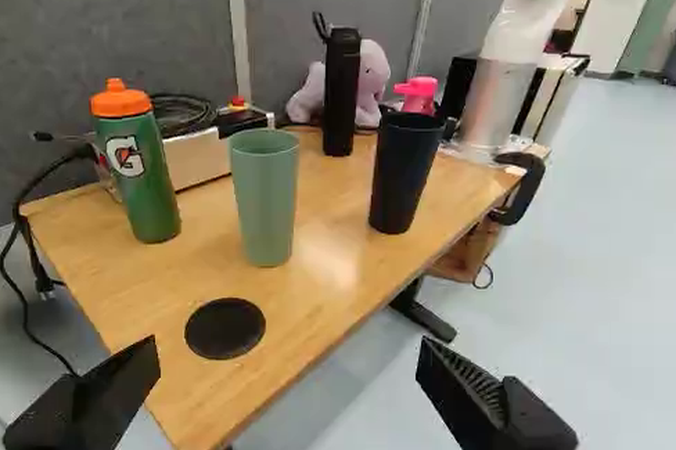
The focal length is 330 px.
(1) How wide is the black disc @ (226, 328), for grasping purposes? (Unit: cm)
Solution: 9.1 centimetres
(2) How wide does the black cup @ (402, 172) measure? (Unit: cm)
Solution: 7.3 centimetres
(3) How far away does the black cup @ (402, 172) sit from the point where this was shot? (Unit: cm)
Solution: 46.5 centimetres
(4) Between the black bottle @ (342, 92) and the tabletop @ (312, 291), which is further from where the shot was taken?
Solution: The black bottle
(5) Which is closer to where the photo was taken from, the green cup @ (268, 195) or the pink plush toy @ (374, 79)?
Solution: The green cup
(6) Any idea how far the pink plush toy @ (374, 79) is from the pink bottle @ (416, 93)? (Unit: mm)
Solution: 226 millimetres
